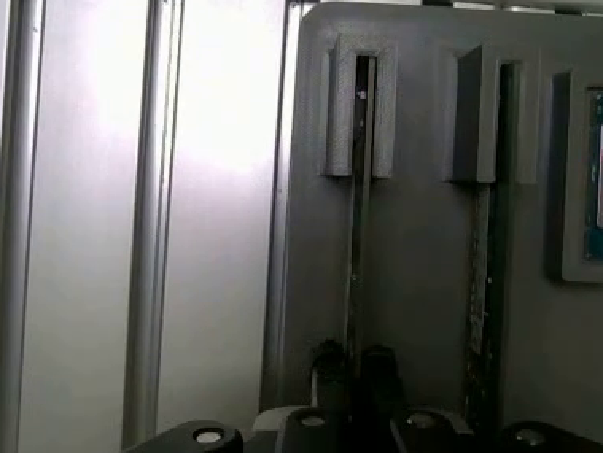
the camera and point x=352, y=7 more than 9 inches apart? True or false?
False
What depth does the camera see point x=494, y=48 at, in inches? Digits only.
6.0
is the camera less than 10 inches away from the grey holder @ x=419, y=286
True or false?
True
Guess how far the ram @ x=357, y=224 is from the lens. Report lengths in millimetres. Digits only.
166
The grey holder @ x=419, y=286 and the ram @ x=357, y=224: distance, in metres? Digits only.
0.027
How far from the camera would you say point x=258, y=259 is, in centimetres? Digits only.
18.3
